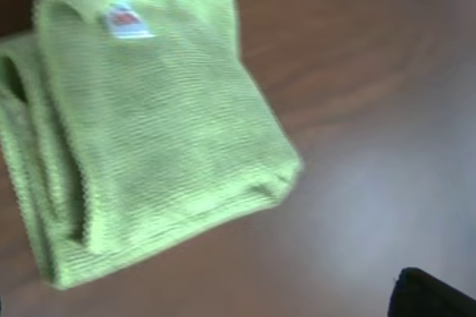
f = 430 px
Input: What forward advance puts the fingertips level with the green cloth located at (150, 152)? Give it in inches.
Output: 3.5 inches
